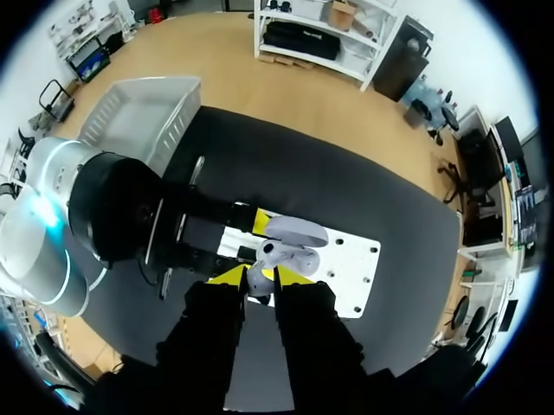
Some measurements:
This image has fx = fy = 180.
**Question:** How far off is pixel (152, 232) from pixel (144, 334)? In feet, please. Round it.
**Answer:** Taking depth into account, pixel (144, 334) and pixel (152, 232) are 1 foot apart.

**Question:** In this picture, how far from the camera is pixel (232, 108)? In feet, please. Round it.
**Answer:** The distance between the lens and pixel (232, 108) is 4 feet.

**Question:** Work out how much farther pixel (390, 133) lies from the camera than pixel (411, 197) does. In feet, please. Round it.
**Answer:** Behind pixel (411, 197), at a greater camera distance, sits pixel (390, 133), by 3 feet.

**Question:** Could you tell me how far apart pixel (414, 119) and pixel (232, 108) really are? In feet, please. Round it.
**Answer:** From pixel (414, 119) to pixel (232, 108) it is 6 feet.

**Question:** Judging from the image, how far is pixel (217, 49) from pixel (390, 133)? In feet, please. Round it.
**Answer:** A string stretched from pixel (217, 49) to pixel (390, 133) would measure 7 feet.

**Question:** I'm trying to figure out if pixel (152, 232) or pixel (144, 334) is closer to the camera. Which?
**Answer:** Between pixel (152, 232) and pixel (144, 334), the one more in the foreground is pixel (152, 232).

**Question:** Of the two, pixel (414, 119) and pixel (217, 49), which one is farther back?
**Answer:** Between pixel (217, 49) and pixel (414, 119), the one that lies farther from the camera is pixel (217, 49).

